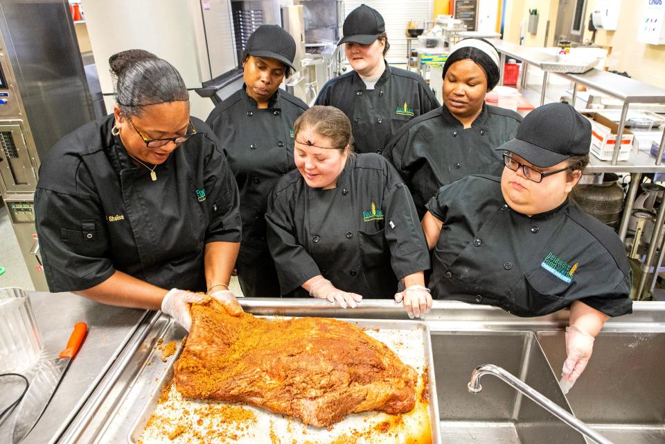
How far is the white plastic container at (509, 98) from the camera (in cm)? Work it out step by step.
Edges: (493, 92), (520, 99)
Real span ~ 22.2 cm
Span in the image = sqrt((520 - 493)**2 + (99 - 92)**2) = 28 px
Focal length ~ 440 px
Depth = focal length * real span / span in the image = 440 * 22.2 / 28 = 348.9 cm
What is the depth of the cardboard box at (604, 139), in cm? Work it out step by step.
Edges: (582, 113), (627, 160)
Real span ~ 40.5 cm
Span in the image = sqrt((627 - 582)**2 + (160 - 113)**2) = 65 px
Depth = focal length * real span / span in the image = 440 * 40.5 / 65 = 274.2 cm
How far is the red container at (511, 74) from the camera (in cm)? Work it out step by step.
Edges: (512, 63), (510, 86)
Real span ~ 24.5 cm
Span in the image = sqrt((512 - 510)**2 + (86 - 63)**2) = 23 px
Depth = focal length * real span / span in the image = 440 * 24.5 / 23 = 468.7 cm
